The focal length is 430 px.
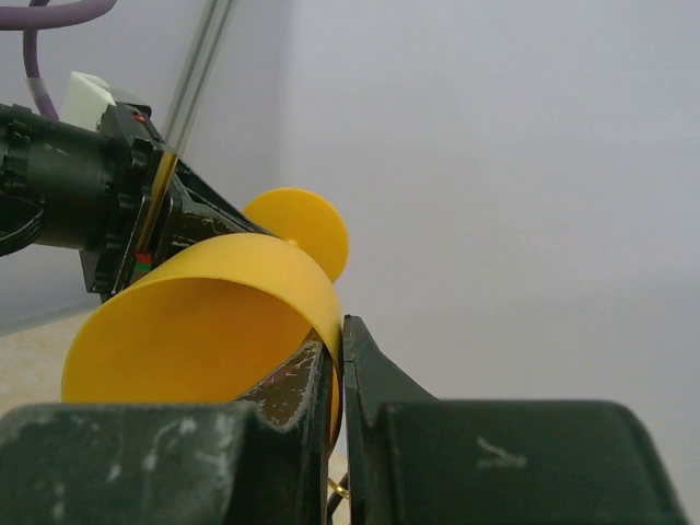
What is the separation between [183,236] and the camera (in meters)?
0.187

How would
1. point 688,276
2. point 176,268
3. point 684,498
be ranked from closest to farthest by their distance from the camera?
1. point 176,268
2. point 688,276
3. point 684,498

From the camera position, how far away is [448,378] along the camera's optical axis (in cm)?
66.1

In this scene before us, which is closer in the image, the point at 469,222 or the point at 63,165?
the point at 63,165

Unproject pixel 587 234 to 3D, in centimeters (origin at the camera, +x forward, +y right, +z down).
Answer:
(56.0, 31.3, -4.1)

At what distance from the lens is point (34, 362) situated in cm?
57.7

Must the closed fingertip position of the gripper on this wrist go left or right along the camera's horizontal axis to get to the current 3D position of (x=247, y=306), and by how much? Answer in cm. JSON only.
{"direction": "left", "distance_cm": 4.0}

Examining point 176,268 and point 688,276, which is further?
point 688,276

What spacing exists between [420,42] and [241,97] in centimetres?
30.4

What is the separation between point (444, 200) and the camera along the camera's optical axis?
0.620 meters

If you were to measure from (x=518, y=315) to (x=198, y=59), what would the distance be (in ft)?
2.096

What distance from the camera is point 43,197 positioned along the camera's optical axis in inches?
6.74

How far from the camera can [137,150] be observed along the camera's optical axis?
17.7 cm

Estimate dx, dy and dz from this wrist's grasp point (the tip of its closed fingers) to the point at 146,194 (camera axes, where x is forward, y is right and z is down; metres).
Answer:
(0.027, -0.081, -0.050)

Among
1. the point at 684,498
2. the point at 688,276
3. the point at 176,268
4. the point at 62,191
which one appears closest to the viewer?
the point at 176,268

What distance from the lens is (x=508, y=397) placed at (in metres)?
0.633

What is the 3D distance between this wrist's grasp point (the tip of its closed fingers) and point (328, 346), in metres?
0.036

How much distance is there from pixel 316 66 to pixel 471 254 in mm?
370

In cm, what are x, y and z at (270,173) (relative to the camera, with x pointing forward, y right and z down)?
(71.3, -13.2, -15.4)

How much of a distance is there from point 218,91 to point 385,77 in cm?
29.5

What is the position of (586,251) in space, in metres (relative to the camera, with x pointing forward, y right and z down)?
(0.563, 0.314, -0.020)

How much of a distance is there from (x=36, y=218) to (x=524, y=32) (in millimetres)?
588

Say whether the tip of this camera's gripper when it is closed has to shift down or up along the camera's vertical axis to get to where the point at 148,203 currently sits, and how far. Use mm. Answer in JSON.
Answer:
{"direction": "up", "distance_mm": 46}

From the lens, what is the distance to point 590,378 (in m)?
0.587

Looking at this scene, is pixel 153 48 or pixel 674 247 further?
pixel 153 48

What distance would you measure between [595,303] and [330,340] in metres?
0.563

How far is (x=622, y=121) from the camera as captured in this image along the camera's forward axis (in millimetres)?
526
